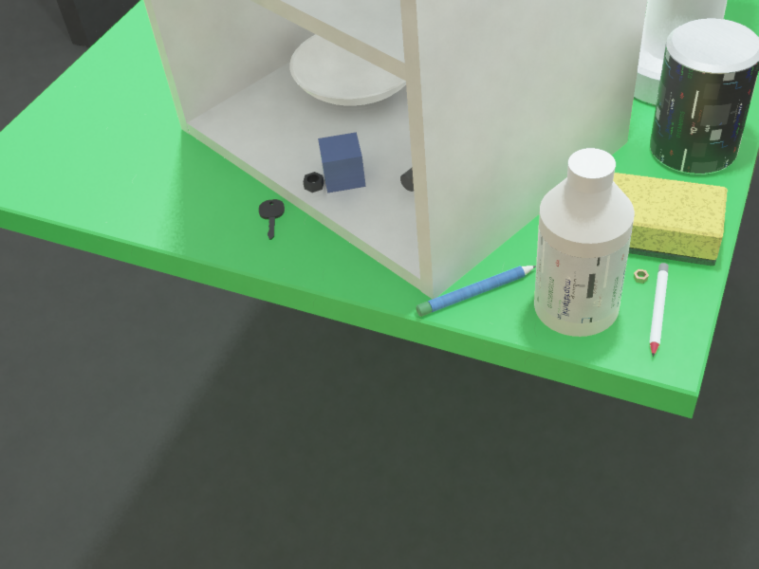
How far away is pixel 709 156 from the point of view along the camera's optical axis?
0.777 metres

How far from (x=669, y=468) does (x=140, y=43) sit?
88.5 centimetres

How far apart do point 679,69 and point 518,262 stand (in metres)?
0.196

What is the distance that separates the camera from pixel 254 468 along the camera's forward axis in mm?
1350

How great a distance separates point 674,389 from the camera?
651 millimetres

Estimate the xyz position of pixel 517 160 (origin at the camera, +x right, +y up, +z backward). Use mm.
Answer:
(105, 94, -710)

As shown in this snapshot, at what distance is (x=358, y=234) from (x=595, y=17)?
0.809 ft

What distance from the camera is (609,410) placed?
1.369 meters

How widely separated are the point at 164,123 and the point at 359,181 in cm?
23.3

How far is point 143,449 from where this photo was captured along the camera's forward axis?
138.9 cm

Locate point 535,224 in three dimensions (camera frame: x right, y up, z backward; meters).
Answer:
(0.129, 0.050, -0.772)

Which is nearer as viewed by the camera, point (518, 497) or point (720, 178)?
point (720, 178)

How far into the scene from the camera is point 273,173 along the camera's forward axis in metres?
0.823

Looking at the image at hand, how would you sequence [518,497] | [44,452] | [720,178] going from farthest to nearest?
[44,452] > [518,497] > [720,178]

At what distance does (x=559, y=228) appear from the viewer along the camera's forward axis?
0.624 metres

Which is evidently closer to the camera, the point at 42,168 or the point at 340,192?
the point at 340,192

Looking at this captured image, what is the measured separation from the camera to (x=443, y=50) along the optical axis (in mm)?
577
